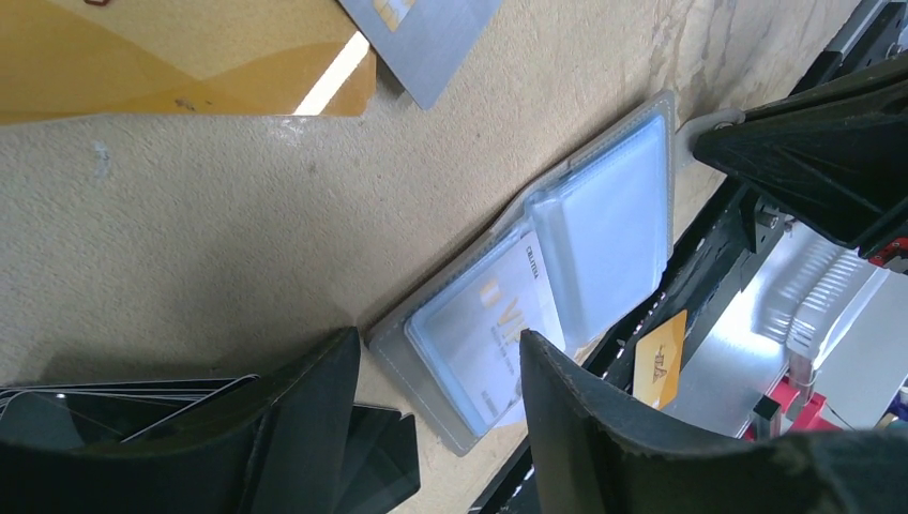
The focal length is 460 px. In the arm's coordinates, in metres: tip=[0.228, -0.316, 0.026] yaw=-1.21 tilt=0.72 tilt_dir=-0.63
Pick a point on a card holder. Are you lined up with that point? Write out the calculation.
Card holder: at (562, 267)
Where the gripper would land, going straight down: (414, 317)
Gap right in the image ≈ 0.069 m
Gap up in the image ≈ 0.001 m
Image right, in the arm's axes = (cos(yaw), sin(yaw)) = (cos(-1.21), sin(-1.21)) = (0.353, -0.936)
Image up, in the arm's axes = (-sin(yaw), cos(yaw)) = (0.936, 0.353)
Move = gap right * image right + gap up * image up = 0.069 * (0.353, -0.936) + 0.001 * (0.936, 0.353) = (0.025, -0.064) m
Target = tip + move = (0.228, -0.316) + (0.025, -0.064) = (0.253, -0.380) m
Length of the move = sqrt(0.025^2 + (-0.064)^2) = 0.069 m
Lined up (within 0.02 m)? 0.069 >= 0.02, so no
